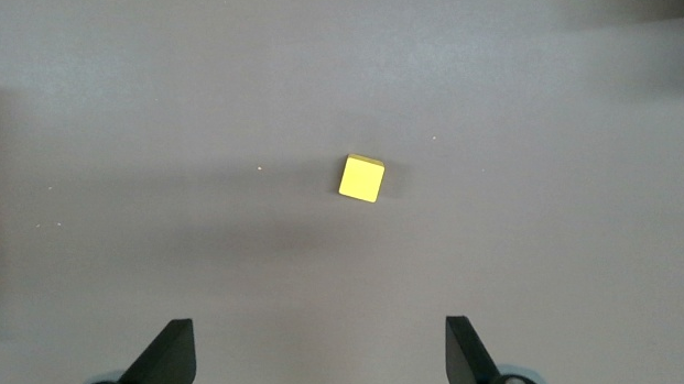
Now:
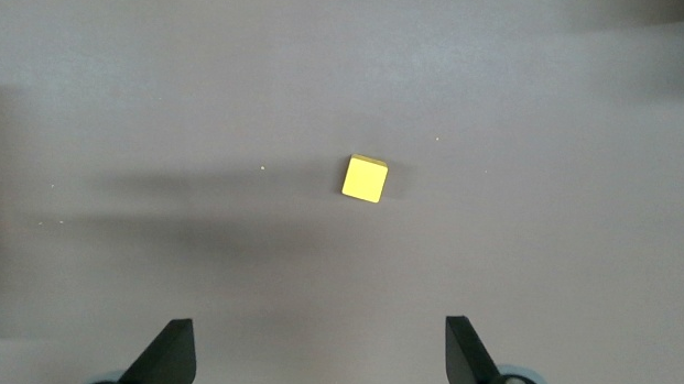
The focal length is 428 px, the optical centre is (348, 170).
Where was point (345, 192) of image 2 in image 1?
[342, 191]
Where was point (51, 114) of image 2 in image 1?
[48, 116]
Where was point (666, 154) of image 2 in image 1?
[664, 151]
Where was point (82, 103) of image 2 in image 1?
[78, 105]
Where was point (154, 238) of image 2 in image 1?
[152, 239]
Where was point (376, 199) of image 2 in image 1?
[373, 199]
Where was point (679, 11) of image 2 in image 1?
[675, 8]
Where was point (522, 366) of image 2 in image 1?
[522, 366]
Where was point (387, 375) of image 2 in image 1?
[386, 375]
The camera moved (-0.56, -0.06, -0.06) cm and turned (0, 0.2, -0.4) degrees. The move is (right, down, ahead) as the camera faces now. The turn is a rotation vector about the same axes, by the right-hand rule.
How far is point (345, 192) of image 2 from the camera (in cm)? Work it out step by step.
In image 1: (342, 191)
Lens distortion: small
With the camera's turn undone = (342, 191) rotated by (0, -0.2, 0.4) degrees = (340, 191)
Disparity in x = 340 - 345 = -5 px, too small to triangulate
Depth by eye ~ 56.4 cm
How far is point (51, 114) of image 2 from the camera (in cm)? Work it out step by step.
In image 1: (48, 116)
Lens distortion: small
With the camera's turn undone = (48, 116) rotated by (0, -0.2, 0.4) degrees = (46, 114)
Disparity in x = 46 - 51 = -5 px, too small to triangulate
Depth by eye ~ 60.3 cm
